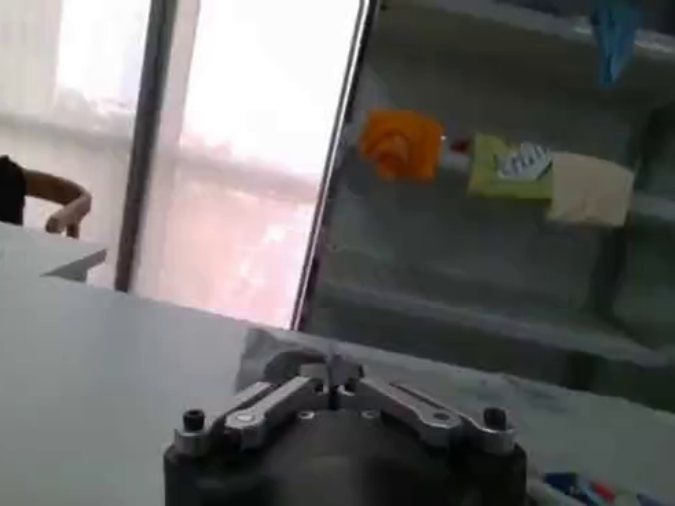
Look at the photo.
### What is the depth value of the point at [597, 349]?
1.160 m

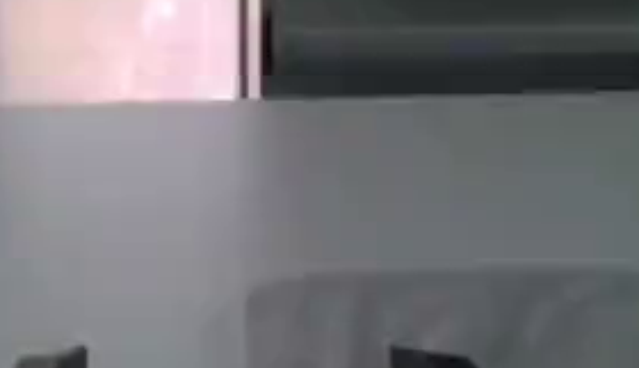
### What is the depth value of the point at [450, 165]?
0.480 m

